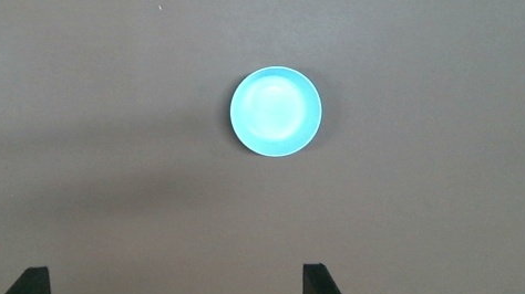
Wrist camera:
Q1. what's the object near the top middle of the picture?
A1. a light blue bowl

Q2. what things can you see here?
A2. a light blue bowl, a grey surface and two dark gripper tips

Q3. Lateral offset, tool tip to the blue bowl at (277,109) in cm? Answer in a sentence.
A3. Taken left-right from the claw, the blue bowl at (277,109) is located 11.4 cm right.

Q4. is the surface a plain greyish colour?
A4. yes, it's a plain greyish surface.

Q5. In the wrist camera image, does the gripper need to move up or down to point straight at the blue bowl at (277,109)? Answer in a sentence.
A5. As shown by the wrist cam, the gripper reaches the blue bowl at (277,109) in aim by moving up.

